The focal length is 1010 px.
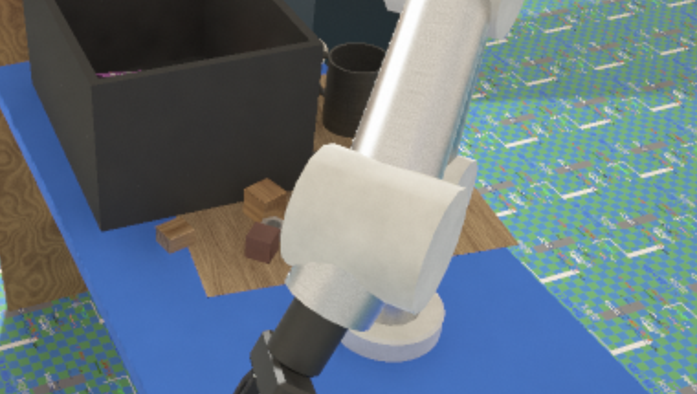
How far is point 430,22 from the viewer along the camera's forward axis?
2.867 feet

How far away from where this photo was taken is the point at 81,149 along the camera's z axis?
1295mm

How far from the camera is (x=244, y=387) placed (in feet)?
2.725

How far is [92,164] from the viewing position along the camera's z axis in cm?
124.7

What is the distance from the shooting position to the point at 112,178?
125.0cm

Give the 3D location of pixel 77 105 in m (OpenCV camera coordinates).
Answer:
(-0.341, -0.118, 1.256)

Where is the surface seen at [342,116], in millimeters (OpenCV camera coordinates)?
(-12, -117, 1504)

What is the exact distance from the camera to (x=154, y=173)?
50.23 inches

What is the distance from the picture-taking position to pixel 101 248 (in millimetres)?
1265

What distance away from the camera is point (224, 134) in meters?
1.293

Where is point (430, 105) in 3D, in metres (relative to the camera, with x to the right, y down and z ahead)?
(0.062, -0.071, 0.816)

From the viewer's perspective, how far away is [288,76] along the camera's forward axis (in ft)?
4.221
